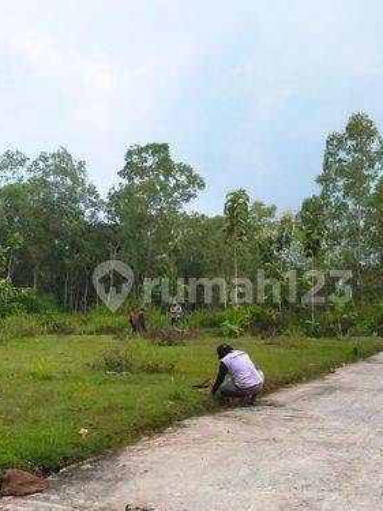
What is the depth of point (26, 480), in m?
4.996
